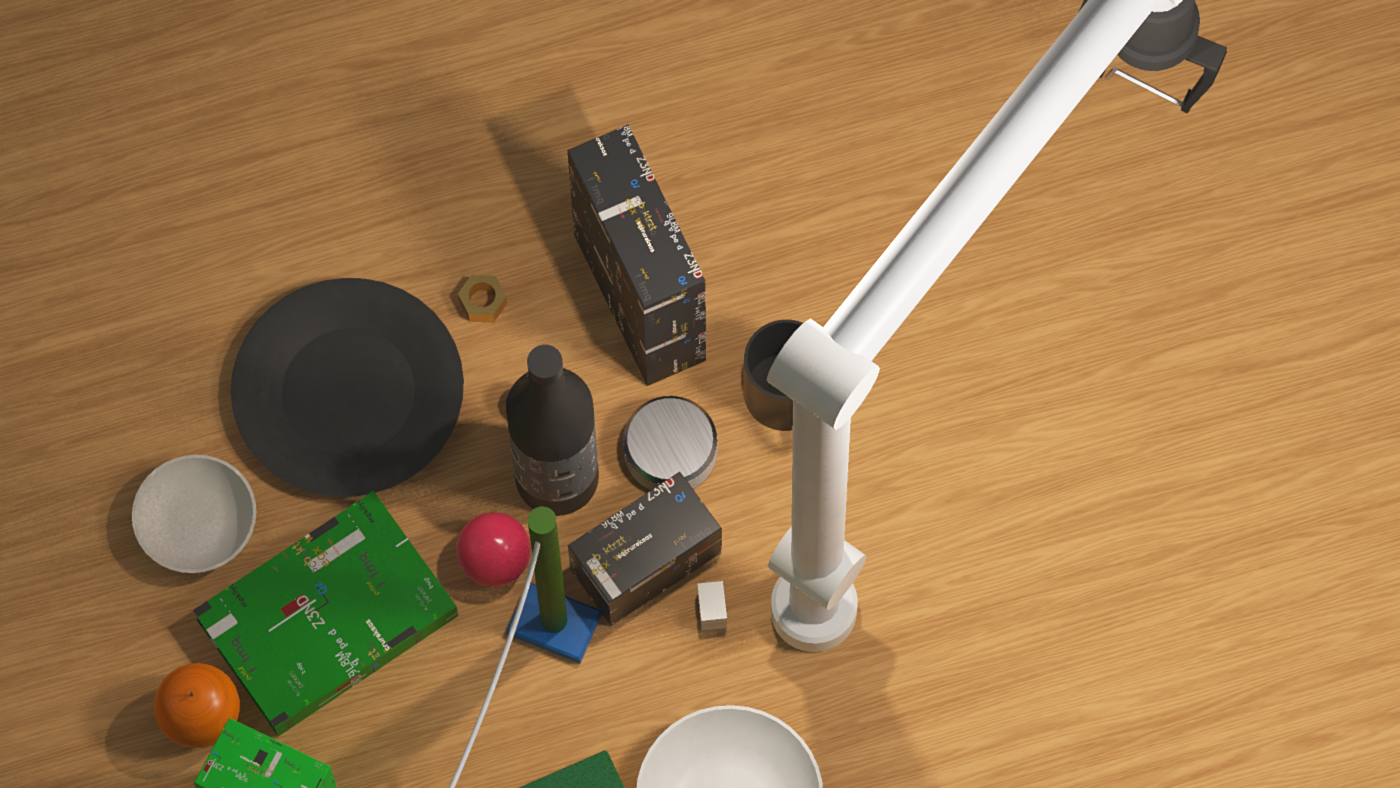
Estimate the distance that separates the block seen at (712, 606) and the bottle seen at (552, 435).
0.24 m
the depth at the block seen at (712, 606)?
3.97 m
How far into the scene is the plate seen at (347, 387), counting from the camera?
4.07 m
How far from the camera would you say the hex key seen at (1142, 84) is?
3.82 m
What's the camera depth reading for the bottle seen at (552, 435)?
3.84 m
